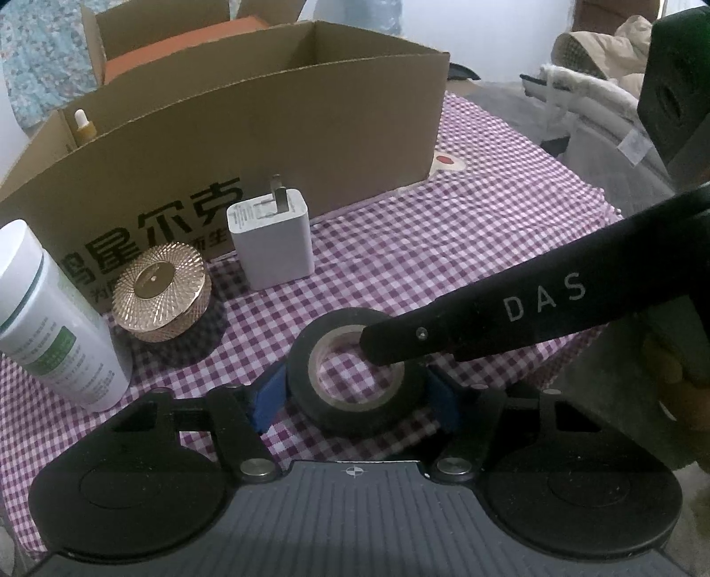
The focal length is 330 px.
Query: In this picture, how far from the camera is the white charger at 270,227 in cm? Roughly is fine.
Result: The camera sees the white charger at 270,227 at a depth of 16 cm.
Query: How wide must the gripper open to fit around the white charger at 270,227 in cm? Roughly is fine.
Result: A gripper closing on the white charger at 270,227 needs an opening of about 4 cm.
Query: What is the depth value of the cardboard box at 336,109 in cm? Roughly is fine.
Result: The cardboard box at 336,109 is at a depth of 17 cm.
